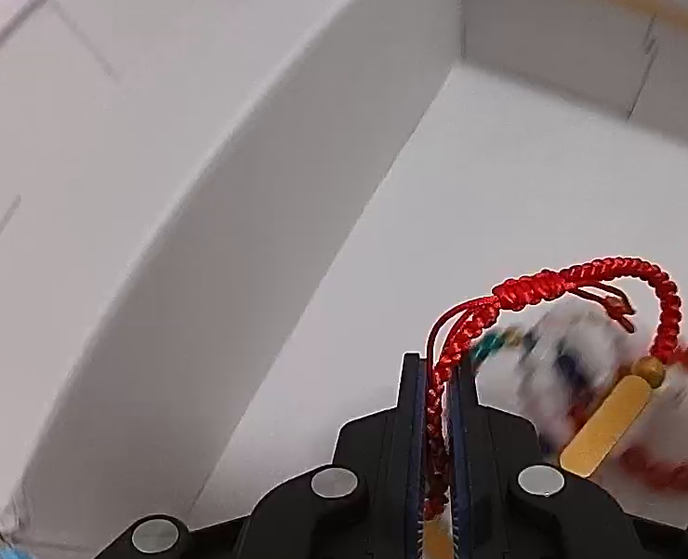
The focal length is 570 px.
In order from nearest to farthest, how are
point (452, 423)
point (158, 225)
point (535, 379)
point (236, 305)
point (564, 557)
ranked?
point (564, 557) → point (452, 423) → point (158, 225) → point (236, 305) → point (535, 379)

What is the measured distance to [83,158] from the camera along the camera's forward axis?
34.5 centimetres

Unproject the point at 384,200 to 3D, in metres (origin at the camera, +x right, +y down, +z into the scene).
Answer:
(0.021, -0.042, 0.304)

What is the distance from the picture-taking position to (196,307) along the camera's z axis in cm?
20.0

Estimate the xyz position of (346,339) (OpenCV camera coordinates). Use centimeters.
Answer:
(0.1, 2.9, 27.3)

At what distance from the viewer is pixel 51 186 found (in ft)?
1.106

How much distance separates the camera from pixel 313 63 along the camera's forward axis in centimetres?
20.5

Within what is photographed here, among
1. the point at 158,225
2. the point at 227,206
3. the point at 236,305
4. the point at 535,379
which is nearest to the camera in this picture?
the point at 158,225

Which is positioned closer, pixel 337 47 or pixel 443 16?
pixel 337 47

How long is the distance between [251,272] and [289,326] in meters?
0.056

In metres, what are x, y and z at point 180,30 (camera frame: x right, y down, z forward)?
(-0.126, -0.179, 0.381)

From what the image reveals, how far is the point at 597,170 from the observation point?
0.294 meters

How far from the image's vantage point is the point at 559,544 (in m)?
0.067

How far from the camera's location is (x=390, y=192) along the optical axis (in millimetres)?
306

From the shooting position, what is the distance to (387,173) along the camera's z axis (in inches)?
12.24

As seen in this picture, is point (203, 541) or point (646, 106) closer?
point (203, 541)

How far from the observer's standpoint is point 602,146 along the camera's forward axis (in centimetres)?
30.1

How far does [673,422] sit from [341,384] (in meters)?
0.157

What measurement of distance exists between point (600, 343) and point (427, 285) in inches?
3.51

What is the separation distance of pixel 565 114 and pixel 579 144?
2.4cm

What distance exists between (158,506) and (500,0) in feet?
1.006

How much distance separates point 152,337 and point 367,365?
11.4 cm

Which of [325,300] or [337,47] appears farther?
[325,300]
